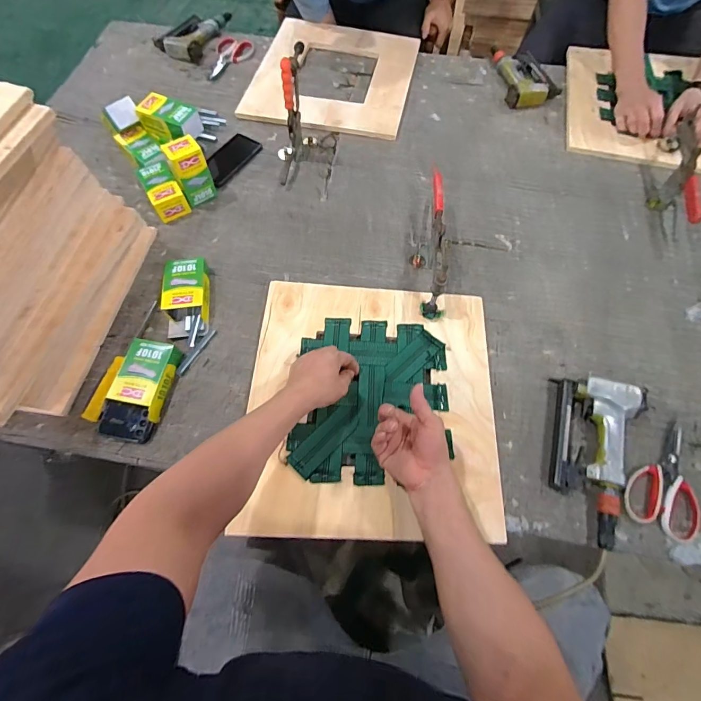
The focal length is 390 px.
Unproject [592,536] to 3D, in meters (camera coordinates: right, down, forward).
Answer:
(0.350, 0.270, 0.560)

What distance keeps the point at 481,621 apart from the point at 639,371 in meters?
0.52

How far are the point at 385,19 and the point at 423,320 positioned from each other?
3.339 ft

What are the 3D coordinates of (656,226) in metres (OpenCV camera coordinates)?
(0.650, -0.264, 0.822)

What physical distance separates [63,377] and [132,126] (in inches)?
23.19

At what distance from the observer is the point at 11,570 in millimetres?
1023

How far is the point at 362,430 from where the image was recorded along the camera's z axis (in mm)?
616

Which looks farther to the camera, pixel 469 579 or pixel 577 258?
pixel 577 258

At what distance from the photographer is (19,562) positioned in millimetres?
1032

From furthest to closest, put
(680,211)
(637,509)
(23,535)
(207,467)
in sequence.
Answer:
(23,535) > (680,211) > (637,509) > (207,467)

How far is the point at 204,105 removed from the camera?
1.00 meters

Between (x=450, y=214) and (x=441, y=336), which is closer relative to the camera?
(x=441, y=336)

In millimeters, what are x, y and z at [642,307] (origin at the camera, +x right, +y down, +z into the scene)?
(549, -81, 727)

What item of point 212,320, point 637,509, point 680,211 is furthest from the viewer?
point 680,211

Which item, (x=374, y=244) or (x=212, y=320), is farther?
(x=374, y=244)

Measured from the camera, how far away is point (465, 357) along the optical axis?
674 mm

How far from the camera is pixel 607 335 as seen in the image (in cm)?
70.9

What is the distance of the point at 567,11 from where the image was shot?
1155 mm

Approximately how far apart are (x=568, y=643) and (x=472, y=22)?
7.157 ft

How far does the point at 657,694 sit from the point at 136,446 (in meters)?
1.22

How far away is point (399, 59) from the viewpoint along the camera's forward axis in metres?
1.05

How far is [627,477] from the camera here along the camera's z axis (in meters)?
0.59

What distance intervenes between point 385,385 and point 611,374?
1.310 ft
